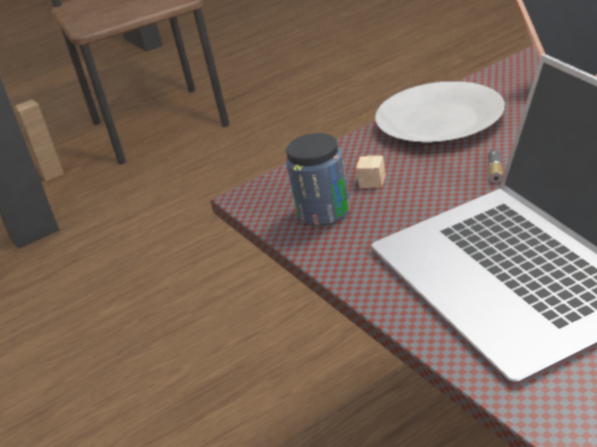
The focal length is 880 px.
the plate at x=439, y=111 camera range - 1.58 m.
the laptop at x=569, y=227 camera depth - 1.19 m.
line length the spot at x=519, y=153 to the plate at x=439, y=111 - 0.32 m.
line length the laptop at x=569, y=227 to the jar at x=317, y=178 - 0.36 m.
